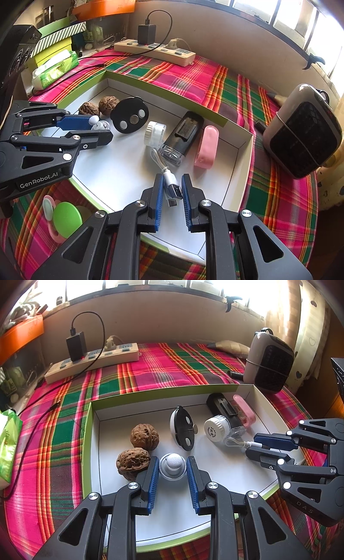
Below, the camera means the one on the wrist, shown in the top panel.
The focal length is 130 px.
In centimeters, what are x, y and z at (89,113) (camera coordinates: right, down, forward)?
(-10.1, -3.9, 14.0)

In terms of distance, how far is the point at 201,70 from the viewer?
0.289 m

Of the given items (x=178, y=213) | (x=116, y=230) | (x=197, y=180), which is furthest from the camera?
(x=197, y=180)

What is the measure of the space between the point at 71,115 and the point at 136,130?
0.268 ft

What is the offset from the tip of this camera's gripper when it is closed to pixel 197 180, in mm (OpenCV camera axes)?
(27, 2, 6)

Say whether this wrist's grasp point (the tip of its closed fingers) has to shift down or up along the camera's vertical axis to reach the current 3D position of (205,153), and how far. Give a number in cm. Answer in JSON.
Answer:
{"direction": "up", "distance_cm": 2.8}

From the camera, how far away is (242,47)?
28.9 cm

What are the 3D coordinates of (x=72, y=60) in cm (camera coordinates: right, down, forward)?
(-25.5, -21.7, 21.7)

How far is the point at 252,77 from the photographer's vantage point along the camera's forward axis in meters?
0.339

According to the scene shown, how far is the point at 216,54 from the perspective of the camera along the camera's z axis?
1.154 ft

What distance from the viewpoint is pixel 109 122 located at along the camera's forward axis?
0.159m

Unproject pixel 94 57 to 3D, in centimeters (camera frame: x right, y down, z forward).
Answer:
(-23.3, -26.5, 28.6)

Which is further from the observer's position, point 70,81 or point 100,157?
point 70,81

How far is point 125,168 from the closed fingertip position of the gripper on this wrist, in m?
0.050

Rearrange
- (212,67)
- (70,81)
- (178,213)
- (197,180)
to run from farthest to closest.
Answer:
(212,67)
(70,81)
(197,180)
(178,213)

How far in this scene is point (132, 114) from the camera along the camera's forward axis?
0.145 meters

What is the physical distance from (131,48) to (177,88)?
23.2cm

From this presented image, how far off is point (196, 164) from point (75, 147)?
11.6 cm

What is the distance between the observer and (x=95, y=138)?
0.114m

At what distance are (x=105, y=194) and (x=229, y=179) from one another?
136 millimetres

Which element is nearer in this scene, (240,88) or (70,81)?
(70,81)

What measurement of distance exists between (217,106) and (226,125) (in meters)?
0.079

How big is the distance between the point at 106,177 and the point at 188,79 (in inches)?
9.22

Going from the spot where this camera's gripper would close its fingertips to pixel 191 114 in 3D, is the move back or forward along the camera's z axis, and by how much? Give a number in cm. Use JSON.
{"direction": "forward", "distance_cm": 2.6}

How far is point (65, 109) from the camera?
13.8cm

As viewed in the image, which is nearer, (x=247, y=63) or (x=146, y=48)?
(x=146, y=48)

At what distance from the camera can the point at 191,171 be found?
5.52 inches
